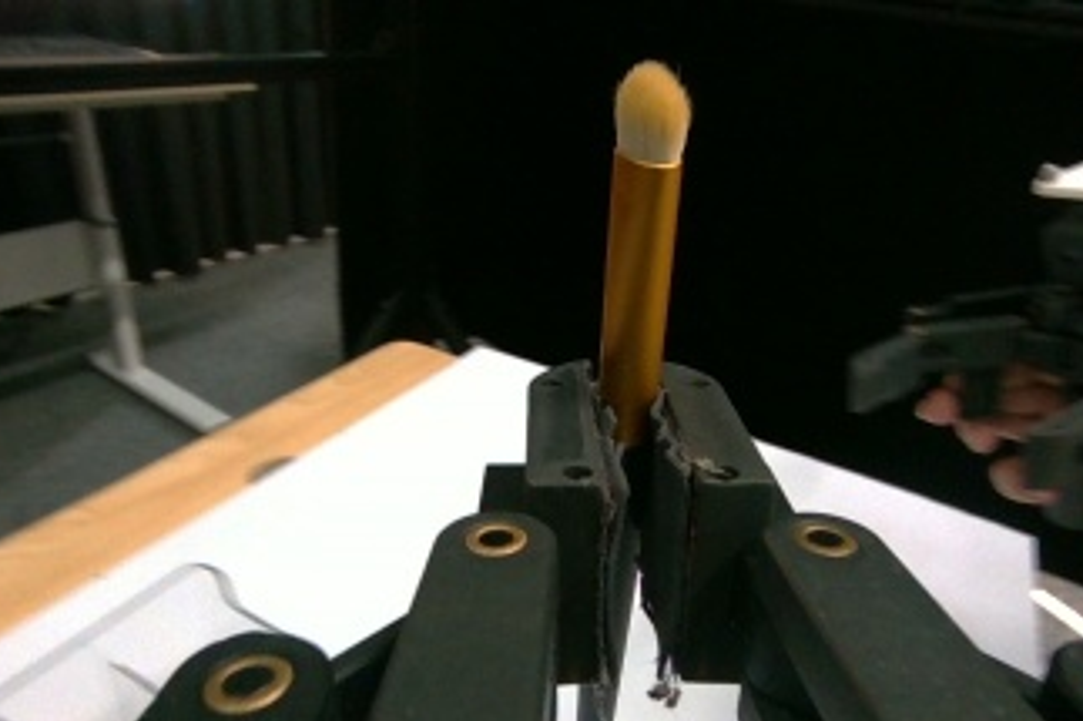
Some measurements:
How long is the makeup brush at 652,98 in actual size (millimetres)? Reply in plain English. Taking its longest dimension, the makeup brush at 652,98 measures about 47 mm.
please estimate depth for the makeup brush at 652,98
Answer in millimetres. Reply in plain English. The camera's distance to the makeup brush at 652,98 comes out to 75 mm.
